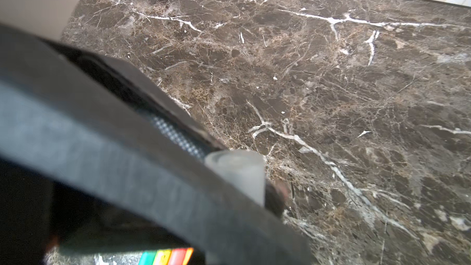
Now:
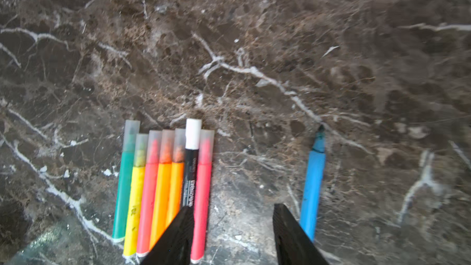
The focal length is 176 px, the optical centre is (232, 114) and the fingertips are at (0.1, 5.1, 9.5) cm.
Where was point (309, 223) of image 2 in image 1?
out of view
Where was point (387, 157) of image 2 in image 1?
[434, 245]
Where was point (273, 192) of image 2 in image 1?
out of view
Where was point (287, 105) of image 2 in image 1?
[327, 173]
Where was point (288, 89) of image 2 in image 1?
[328, 159]
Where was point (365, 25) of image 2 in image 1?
[392, 119]
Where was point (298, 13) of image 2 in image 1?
[334, 101]
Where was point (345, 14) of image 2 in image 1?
[373, 108]
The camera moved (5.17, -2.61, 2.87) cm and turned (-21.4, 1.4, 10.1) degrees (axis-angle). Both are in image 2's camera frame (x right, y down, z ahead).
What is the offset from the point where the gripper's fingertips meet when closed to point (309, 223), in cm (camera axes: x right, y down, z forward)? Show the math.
In image 1: out of view, so can't triangulate
Estimated depth ≈ 16.8 cm
Right of the camera ≈ 7.4 cm
Down from the camera ≈ 9.7 cm
From the fingertips = (right, down, depth) - fingertips = (7.4, 9.7, 16.8) - (0.1, 5.1, 9.5) = (7.3, 4.6, 7.3) cm
Between the fingers? no
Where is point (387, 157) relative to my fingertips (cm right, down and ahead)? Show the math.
In image 1: (434, 245)
Lens distortion: small, but non-square pixels can throw off triangulation
Estimated depth ≈ 17.2 cm
Right of the camera ≈ 15.2 cm
Down from the camera ≈ 3.9 cm
From the fingertips = (right, down, depth) - fingertips = (15.2, 3.9, 17.2) - (0.1, 5.1, 9.5) = (15.1, -1.2, 7.7) cm
Between the fingers? no
